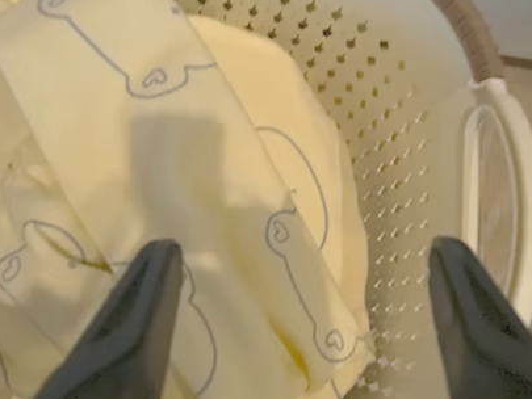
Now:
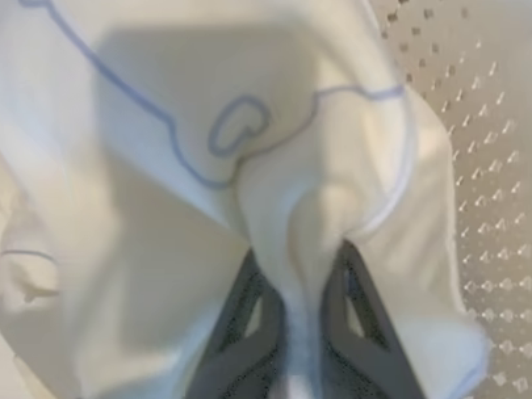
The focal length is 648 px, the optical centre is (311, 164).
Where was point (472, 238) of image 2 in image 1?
[384, 265]
